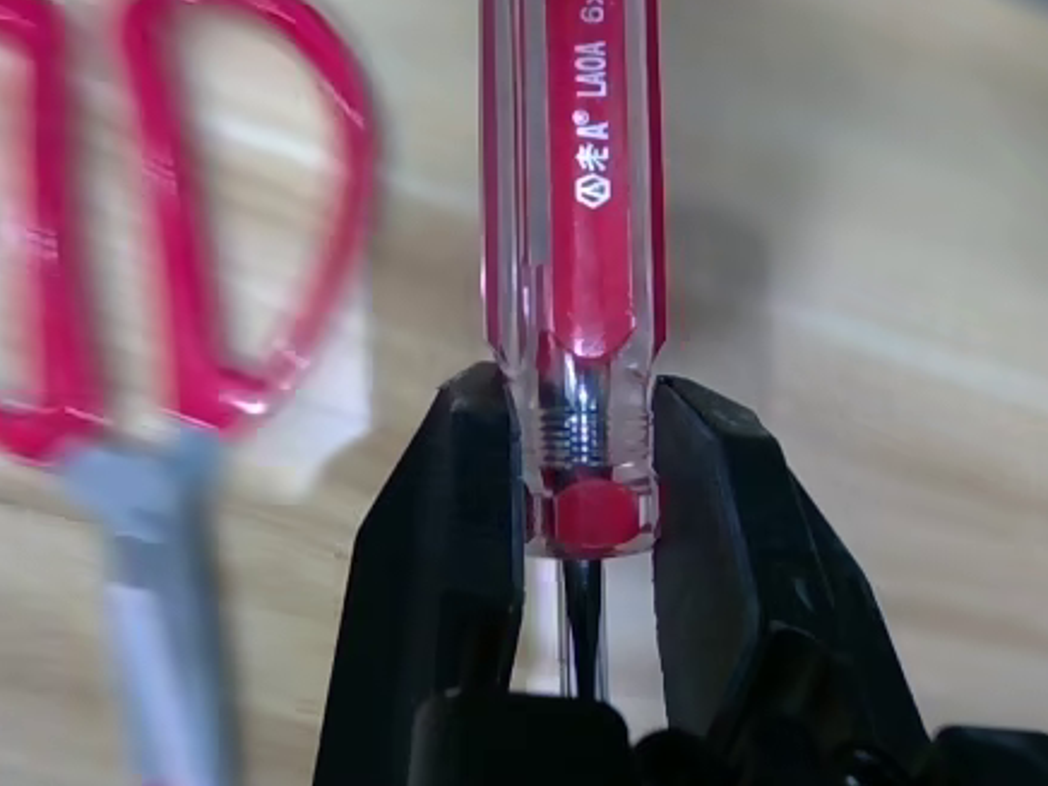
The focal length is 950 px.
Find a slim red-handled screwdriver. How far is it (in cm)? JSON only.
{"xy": [573, 207], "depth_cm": 11.7}
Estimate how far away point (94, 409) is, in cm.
16.0
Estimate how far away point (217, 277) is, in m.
0.170
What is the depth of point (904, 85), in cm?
20.2
